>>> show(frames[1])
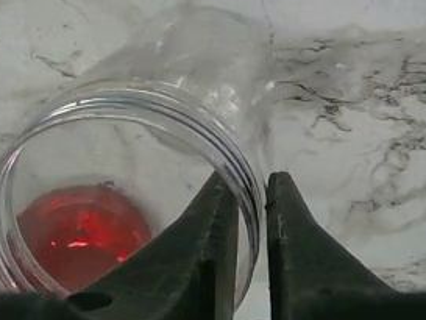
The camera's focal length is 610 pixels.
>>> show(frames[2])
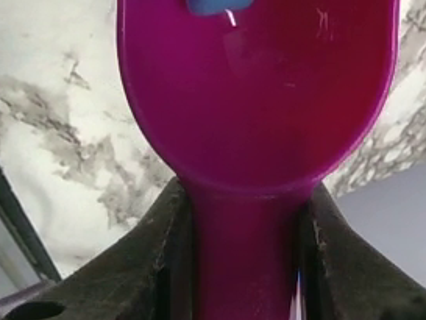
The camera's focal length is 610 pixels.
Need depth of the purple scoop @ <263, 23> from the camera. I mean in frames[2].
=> 13.3 centimeters
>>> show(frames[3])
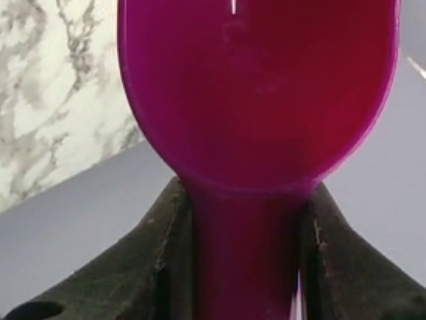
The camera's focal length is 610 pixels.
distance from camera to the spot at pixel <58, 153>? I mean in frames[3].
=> 57.0 centimeters
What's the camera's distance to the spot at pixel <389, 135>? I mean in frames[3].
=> 80.7 centimeters
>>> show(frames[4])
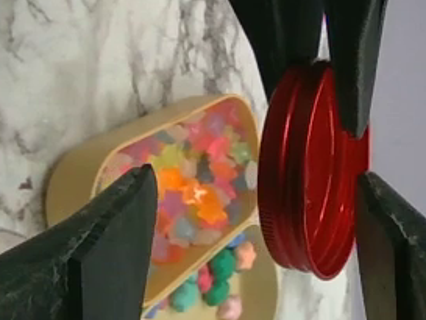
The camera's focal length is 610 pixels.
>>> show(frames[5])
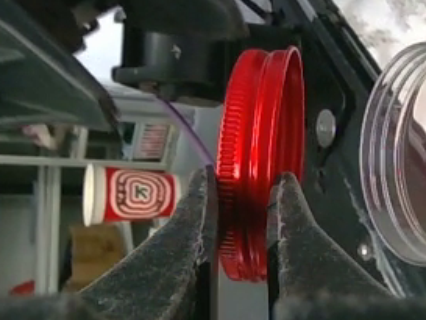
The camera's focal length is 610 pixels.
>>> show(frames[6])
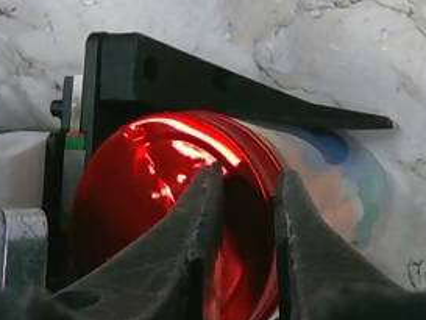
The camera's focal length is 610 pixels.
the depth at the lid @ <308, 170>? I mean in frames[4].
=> 15.8 centimeters
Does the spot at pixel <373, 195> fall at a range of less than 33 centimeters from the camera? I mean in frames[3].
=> no
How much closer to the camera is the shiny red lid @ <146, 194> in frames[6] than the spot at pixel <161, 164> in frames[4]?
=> 27.5 centimeters
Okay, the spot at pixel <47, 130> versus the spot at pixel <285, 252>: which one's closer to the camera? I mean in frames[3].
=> the spot at pixel <285, 252>
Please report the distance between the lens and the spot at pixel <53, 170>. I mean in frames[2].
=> 43.2 centimeters
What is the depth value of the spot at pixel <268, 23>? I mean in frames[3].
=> 12.7 centimeters
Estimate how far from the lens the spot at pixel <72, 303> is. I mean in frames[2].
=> 8.1 centimeters
